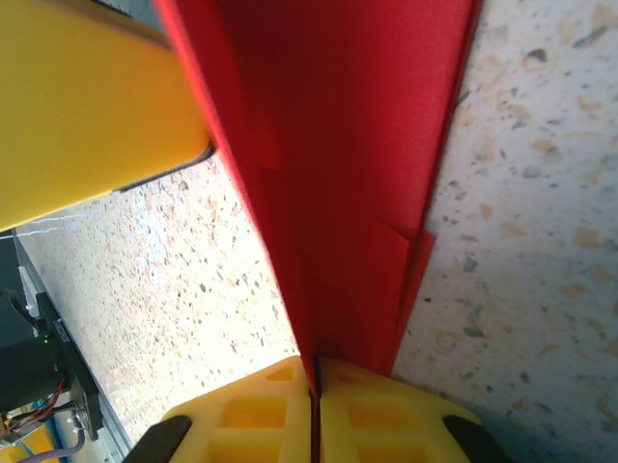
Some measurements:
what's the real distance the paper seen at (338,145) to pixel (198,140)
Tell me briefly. My estimate is 2.6 cm.
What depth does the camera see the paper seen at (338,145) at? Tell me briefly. Maybe 7.3 cm.
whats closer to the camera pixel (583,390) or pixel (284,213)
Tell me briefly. Pixel (583,390) is the nearer one.
